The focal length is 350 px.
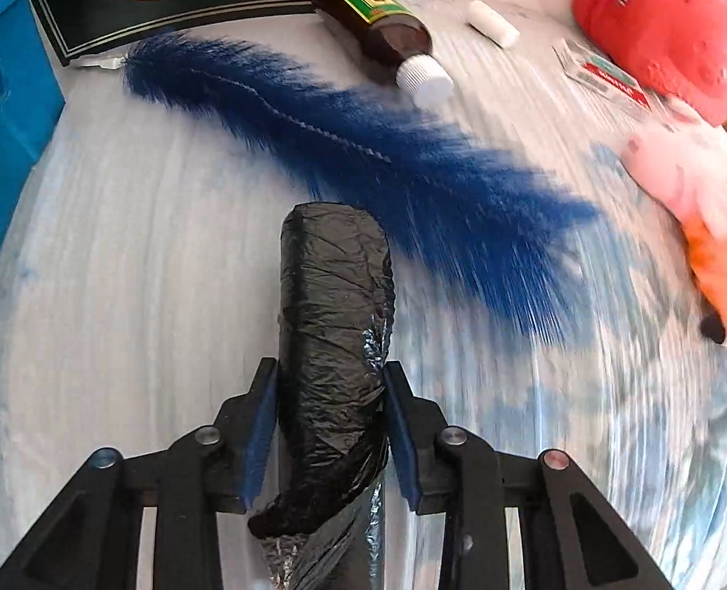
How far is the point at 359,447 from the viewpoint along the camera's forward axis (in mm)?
93

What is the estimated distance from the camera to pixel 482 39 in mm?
189

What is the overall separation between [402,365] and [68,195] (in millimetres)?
166

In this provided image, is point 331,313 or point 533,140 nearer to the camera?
point 331,313

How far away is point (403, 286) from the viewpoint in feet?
0.403

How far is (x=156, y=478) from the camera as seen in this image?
0.190ft

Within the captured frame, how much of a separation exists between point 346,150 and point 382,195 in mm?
24

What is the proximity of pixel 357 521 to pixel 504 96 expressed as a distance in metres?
0.210

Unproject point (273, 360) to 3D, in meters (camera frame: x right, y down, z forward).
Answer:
(-0.027, 0.020, 0.104)

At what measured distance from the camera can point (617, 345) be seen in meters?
0.120

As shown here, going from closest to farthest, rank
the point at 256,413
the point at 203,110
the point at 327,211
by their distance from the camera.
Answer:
1. the point at 256,413
2. the point at 327,211
3. the point at 203,110

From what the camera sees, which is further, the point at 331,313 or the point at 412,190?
the point at 412,190

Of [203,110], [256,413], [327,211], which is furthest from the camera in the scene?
[203,110]

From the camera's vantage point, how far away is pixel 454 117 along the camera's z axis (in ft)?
0.494

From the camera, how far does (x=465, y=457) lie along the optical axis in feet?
0.221

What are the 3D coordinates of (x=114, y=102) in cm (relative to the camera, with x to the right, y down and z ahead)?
(-14.0, -11.1, 14.1)

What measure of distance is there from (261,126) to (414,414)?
129 millimetres

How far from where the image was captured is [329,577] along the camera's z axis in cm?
8.0

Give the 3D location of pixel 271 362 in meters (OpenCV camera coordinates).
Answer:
(-0.028, 0.021, 0.103)

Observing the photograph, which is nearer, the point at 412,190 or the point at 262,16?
the point at 412,190

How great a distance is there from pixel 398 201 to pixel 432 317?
0.155 ft

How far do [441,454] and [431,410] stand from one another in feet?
0.058

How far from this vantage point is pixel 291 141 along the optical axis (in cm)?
13.5
